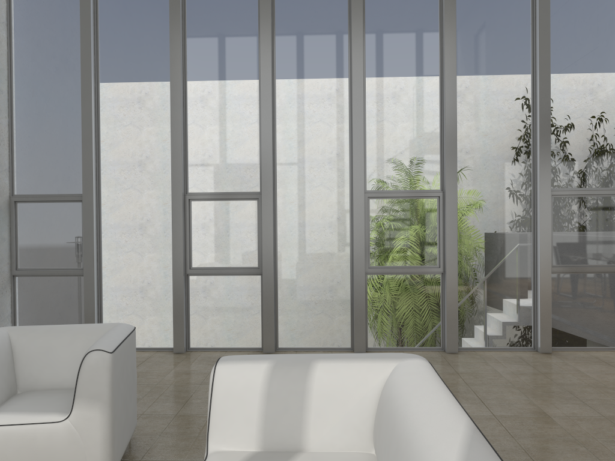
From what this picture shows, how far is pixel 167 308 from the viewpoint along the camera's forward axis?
550 centimetres

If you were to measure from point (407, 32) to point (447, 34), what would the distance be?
1.29ft

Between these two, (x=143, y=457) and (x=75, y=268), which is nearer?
(x=143, y=457)

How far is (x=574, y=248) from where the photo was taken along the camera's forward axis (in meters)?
5.34

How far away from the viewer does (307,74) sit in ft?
17.8

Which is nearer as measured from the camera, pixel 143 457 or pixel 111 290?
pixel 143 457

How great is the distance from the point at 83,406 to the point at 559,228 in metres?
4.64

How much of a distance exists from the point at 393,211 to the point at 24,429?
3811mm

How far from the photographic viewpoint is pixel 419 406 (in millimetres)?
1701

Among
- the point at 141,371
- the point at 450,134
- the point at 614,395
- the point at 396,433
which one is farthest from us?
the point at 450,134

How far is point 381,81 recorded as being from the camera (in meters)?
5.39

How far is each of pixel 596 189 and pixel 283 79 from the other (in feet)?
10.9

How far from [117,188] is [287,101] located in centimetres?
197

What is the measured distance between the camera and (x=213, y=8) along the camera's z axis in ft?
17.9

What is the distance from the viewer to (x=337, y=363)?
7.42 feet

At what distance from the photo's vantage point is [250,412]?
219 cm

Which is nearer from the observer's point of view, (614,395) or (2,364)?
(2,364)

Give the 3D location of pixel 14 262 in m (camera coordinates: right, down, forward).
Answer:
(-3.04, 0.33, 5.52)

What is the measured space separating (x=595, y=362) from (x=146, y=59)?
17.2 ft

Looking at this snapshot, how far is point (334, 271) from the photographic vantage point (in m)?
5.43

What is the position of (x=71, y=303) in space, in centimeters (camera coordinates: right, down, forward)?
(-245, 76, 554)

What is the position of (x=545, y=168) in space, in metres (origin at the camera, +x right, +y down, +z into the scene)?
(2.34, -0.60, 5.23)

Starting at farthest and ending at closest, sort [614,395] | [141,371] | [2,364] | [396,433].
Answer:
[141,371]
[614,395]
[2,364]
[396,433]
